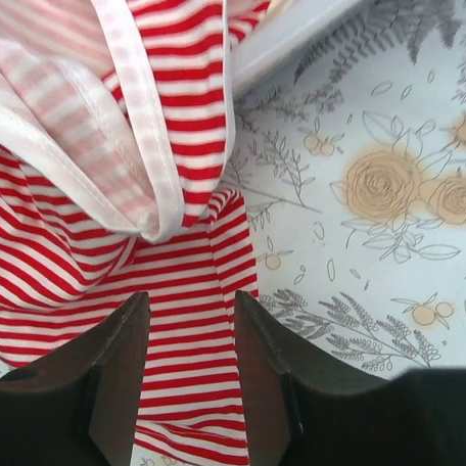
How much left-right adjustment before the fingers are lined up with the striped cloth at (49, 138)? Measure in millimeters. Number only. Use signs: + is right.
Answer: -49
How far in front of the end effector tip, along its axis, is the striped cloth? Measure in millimeters. Number only.
Answer: 38
